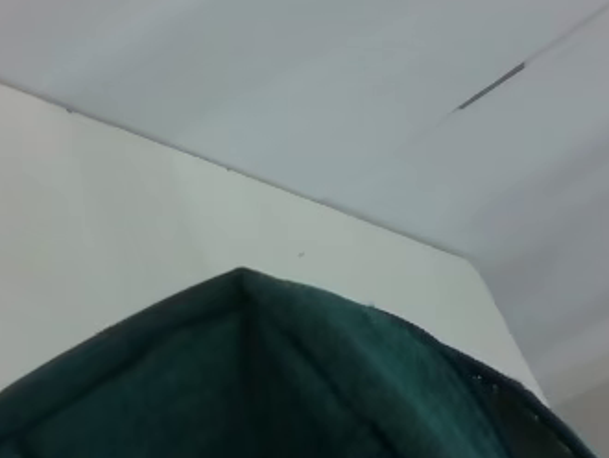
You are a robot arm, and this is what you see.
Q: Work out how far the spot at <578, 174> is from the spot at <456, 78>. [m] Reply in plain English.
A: From the spot at <578, 174> to the spot at <456, 78> it is 0.232m.
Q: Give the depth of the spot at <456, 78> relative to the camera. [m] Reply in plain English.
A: In camera coordinates, the spot at <456, 78> has a depth of 0.613m.
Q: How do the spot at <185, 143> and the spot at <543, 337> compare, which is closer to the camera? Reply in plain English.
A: Comparing the spot at <185, 143> with the spot at <543, 337>, the nearer to the camera is the spot at <185, 143>.
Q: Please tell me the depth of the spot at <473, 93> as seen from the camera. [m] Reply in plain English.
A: The spot at <473, 93> sits 0.637m from the camera.
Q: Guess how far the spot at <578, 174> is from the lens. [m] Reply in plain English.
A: The picture puts the spot at <578, 174> at a depth of 0.812m.
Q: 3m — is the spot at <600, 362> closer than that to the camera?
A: yes
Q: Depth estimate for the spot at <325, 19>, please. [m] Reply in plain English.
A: In camera coordinates, the spot at <325, 19> has a depth of 0.514m.
